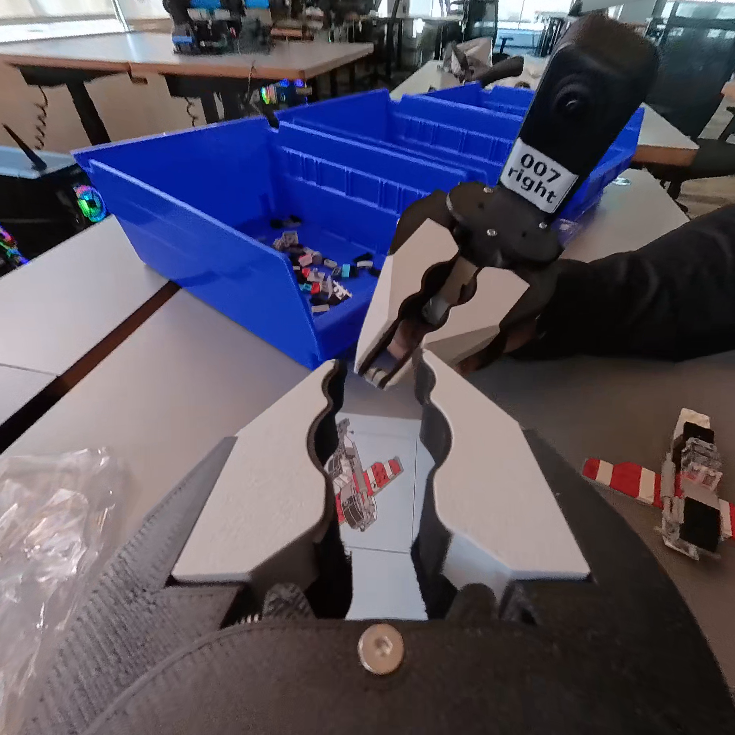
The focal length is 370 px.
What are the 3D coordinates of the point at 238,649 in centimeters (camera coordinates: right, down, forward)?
(-1.7, 3.8, 4.8)

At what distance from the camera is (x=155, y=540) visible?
6.8 centimetres

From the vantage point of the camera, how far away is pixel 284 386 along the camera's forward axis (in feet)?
0.941

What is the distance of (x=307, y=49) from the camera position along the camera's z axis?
82.59 inches

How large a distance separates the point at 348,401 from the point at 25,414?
0.746ft

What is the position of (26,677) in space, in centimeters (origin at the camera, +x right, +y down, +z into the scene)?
(-14.6, 13.4, 15.5)

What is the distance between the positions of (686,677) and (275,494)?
0.071 m

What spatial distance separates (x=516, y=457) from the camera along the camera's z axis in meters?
0.084

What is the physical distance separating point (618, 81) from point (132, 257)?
45.0 centimetres

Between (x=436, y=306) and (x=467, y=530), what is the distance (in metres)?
0.174

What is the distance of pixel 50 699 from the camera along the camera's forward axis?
47 mm

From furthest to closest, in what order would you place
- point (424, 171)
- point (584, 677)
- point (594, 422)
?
point (424, 171), point (594, 422), point (584, 677)

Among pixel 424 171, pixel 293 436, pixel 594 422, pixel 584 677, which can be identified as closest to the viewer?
pixel 584 677

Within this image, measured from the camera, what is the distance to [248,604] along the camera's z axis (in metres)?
0.061

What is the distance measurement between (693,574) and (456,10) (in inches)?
272.96

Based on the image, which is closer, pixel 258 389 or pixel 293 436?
pixel 293 436

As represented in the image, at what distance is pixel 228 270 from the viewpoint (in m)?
0.286

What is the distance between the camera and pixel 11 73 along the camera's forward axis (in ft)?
7.363

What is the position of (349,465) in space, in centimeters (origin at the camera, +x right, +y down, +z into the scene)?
(-1.1, 6.4, 23.3)

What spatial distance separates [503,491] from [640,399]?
0.894ft

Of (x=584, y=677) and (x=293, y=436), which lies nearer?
(x=584, y=677)

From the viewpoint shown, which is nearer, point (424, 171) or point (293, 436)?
point (293, 436)

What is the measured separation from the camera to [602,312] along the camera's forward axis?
295mm
